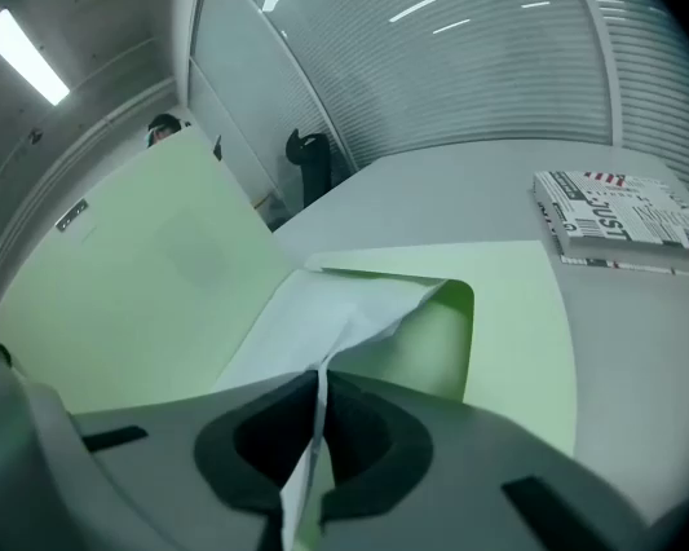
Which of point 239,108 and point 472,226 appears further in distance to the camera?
point 239,108

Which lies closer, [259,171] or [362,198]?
[362,198]

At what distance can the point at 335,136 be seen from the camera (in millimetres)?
886

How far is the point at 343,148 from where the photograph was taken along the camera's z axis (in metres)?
0.920

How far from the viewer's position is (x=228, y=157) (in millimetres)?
1935

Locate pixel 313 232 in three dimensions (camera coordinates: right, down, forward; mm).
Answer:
(-75, -107, 471)

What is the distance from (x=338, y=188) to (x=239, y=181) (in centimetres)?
227.4

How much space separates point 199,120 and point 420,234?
301.6 centimetres

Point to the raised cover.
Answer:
(151,285)

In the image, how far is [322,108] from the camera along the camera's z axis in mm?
791

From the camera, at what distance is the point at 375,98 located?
2.068 feet

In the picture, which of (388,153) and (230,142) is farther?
(230,142)

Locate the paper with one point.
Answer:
[319, 324]

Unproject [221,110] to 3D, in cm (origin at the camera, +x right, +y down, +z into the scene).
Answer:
(-108.0, -154.7, 126.8)

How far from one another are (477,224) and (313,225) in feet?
1.237

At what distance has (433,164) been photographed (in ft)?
1.613

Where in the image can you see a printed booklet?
(623, 217)

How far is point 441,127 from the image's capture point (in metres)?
0.575

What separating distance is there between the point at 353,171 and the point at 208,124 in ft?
6.918

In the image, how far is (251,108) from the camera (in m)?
1.059
